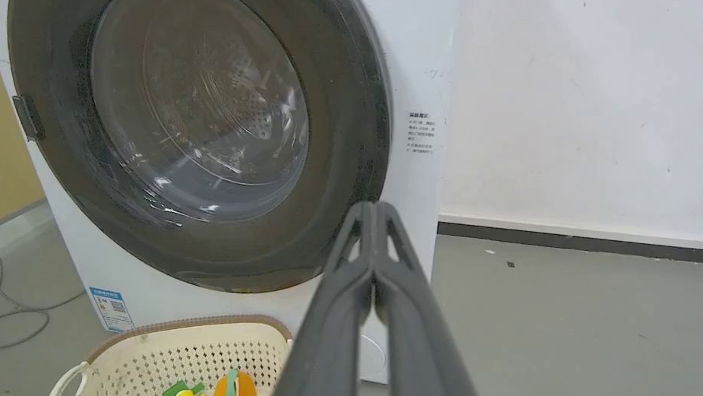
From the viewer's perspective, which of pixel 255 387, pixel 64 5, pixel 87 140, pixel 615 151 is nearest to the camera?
pixel 64 5

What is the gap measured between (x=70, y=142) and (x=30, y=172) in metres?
0.81

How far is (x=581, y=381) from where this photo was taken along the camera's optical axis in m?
0.66

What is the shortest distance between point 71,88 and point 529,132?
88.6cm

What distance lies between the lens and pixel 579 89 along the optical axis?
2.662 feet

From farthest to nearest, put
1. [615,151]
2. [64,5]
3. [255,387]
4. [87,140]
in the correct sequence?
[615,151] → [255,387] → [87,140] → [64,5]

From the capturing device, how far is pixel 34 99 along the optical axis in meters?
0.47

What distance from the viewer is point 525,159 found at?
35.84 inches

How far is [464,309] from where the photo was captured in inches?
32.24

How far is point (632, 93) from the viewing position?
2.591 feet

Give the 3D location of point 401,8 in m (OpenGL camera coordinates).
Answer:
(0.048, 0.185, -0.358)

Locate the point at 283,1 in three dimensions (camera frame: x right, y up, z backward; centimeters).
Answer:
(-6.4, 18.5, -34.8)

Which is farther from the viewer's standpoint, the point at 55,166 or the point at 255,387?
the point at 255,387

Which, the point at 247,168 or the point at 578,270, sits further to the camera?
the point at 578,270

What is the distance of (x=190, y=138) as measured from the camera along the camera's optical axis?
541 mm

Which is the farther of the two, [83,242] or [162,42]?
[83,242]

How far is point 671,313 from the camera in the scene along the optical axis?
0.79 meters

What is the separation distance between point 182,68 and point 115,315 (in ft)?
1.62

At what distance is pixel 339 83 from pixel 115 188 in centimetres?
36.9

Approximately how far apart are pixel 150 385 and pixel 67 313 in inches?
15.01

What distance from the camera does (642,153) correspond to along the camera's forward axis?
845 millimetres

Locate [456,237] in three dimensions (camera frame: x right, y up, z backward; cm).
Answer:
(30.3, -11.4, -106.6)

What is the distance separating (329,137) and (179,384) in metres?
0.49
